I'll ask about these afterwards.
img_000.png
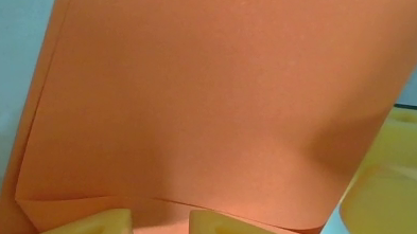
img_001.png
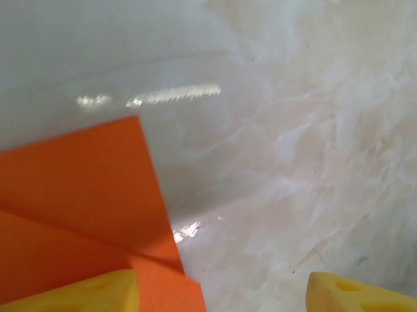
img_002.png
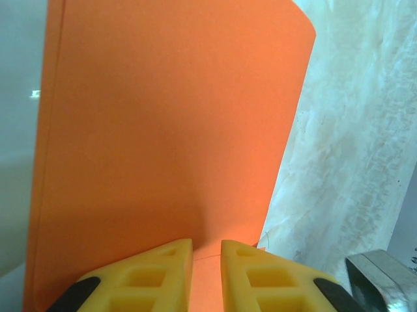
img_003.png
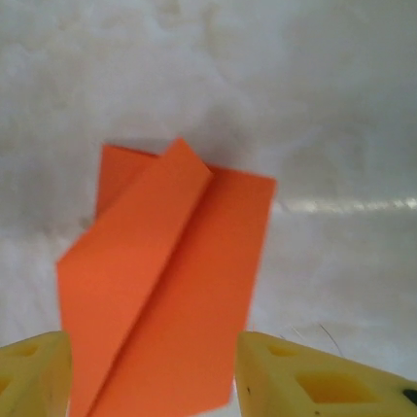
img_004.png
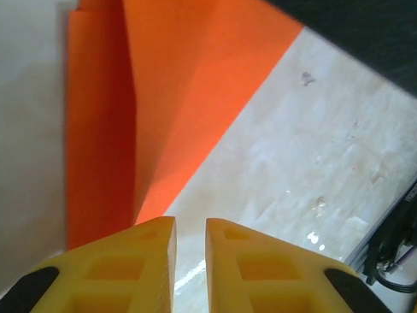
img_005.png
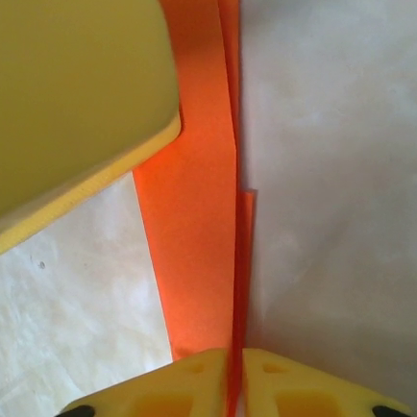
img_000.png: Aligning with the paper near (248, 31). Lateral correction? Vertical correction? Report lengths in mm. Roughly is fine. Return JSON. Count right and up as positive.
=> {"right_mm": 18, "up_mm": 43}
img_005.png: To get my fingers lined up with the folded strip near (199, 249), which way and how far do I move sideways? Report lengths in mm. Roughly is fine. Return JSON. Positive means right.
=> {"right_mm": -9}
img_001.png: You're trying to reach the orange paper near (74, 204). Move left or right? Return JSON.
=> {"result": "left"}
